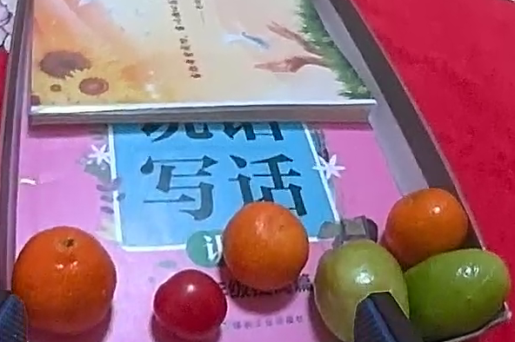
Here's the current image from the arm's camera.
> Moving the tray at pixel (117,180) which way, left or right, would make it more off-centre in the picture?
Left
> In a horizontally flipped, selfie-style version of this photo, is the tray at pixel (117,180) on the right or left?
Right
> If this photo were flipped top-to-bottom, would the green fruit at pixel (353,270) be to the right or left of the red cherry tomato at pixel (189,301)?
Right
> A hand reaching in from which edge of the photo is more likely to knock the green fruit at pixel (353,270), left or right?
Right
